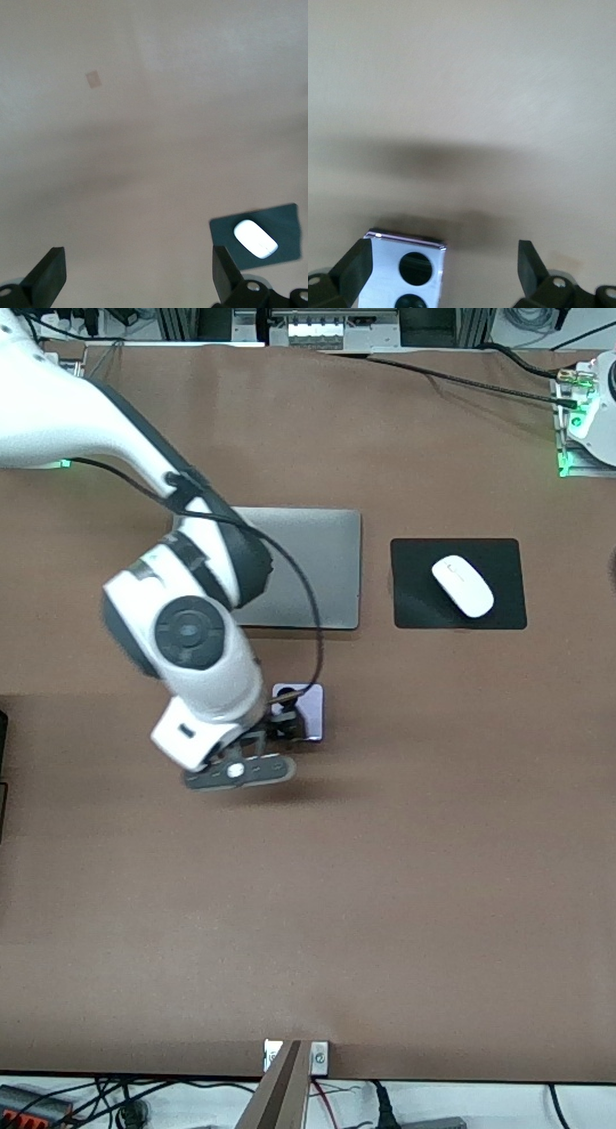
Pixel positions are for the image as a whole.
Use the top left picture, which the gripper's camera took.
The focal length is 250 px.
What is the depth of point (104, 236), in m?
0.59
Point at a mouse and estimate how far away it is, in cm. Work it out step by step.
Pixel: (255, 238)
Endpoints: (246, 247), (262, 230)
Apparent span = sqrt((262 - 246)^2 + (247 - 230)^2) = 23 px
Real span: about 5.5 cm
Depth = focal length * real span / apparent span = 250 * 5.5 / 23 = 59.8 cm
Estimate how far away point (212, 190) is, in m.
0.55
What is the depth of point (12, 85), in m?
0.49
